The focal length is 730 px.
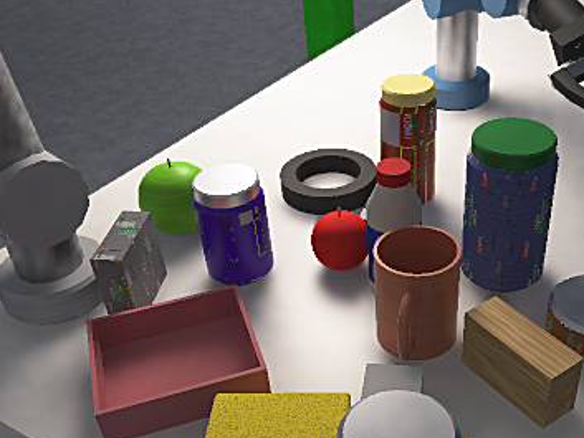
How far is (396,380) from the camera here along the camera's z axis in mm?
540

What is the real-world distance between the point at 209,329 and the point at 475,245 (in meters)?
0.26

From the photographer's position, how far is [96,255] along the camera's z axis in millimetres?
661

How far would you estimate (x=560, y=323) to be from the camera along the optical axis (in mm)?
595

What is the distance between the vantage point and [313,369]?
2.036 feet

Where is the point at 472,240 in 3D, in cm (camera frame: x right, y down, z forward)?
(16.7, 1.9, 66.5)

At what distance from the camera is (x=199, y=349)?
0.65m

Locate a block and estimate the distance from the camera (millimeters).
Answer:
(521, 361), 532 millimeters

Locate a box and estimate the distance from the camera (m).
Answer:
[129,263], 0.669 m

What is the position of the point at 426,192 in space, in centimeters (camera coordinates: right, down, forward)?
(14.8, -3.0, 80.5)

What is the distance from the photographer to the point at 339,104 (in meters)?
1.06

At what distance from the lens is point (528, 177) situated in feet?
1.98

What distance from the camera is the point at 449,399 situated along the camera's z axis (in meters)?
0.57
